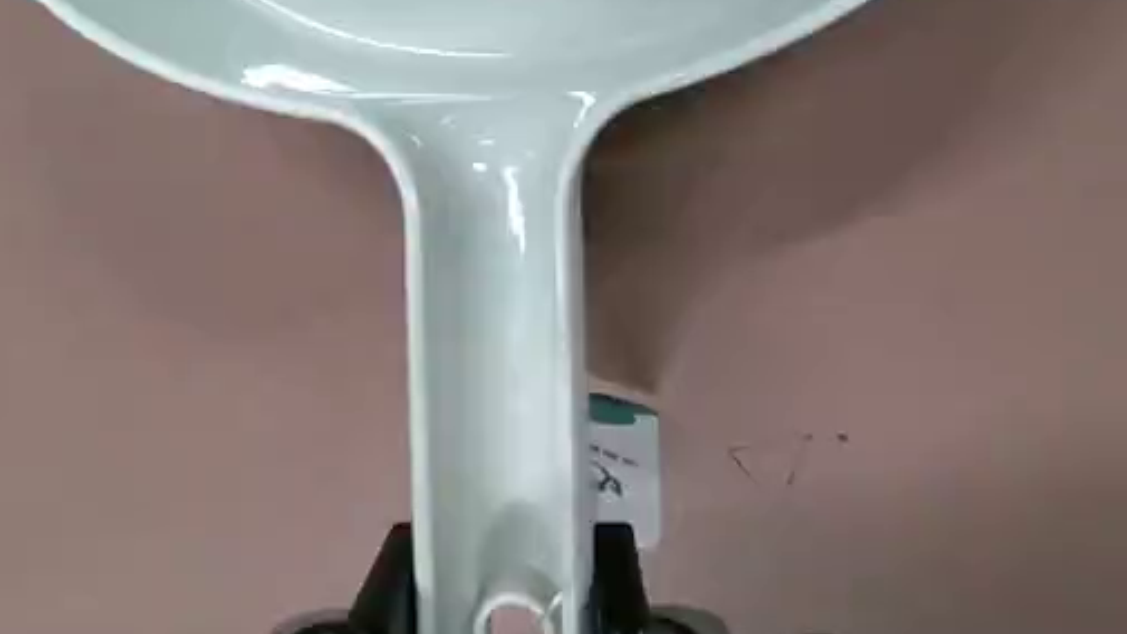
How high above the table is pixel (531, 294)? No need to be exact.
78 mm.
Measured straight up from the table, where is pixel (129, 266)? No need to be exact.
0 mm.
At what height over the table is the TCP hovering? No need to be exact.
75 mm.
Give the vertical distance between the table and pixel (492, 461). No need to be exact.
86 mm.
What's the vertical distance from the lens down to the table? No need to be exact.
216 mm.
